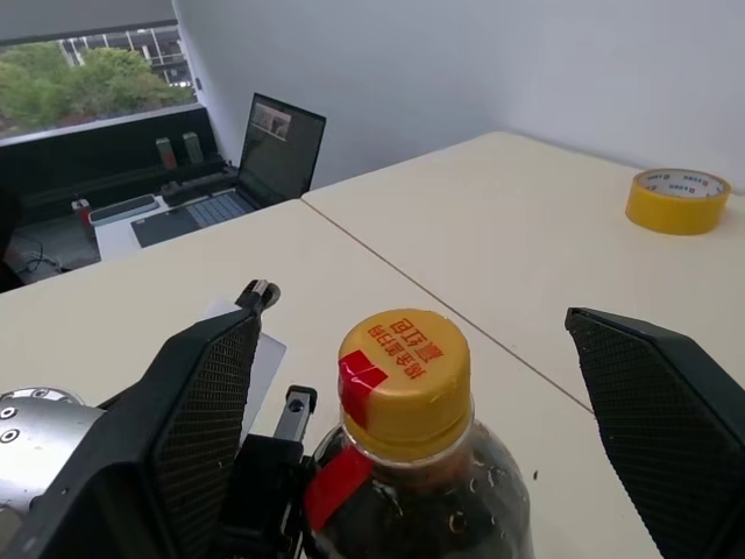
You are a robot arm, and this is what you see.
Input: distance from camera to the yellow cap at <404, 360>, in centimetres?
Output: 8.9
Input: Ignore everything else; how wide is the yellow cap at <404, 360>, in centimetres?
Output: 2.6
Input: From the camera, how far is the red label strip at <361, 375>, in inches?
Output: 3.4
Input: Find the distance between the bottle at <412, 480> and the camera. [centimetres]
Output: 9.7
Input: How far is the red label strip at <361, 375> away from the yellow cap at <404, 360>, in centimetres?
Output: 0.9
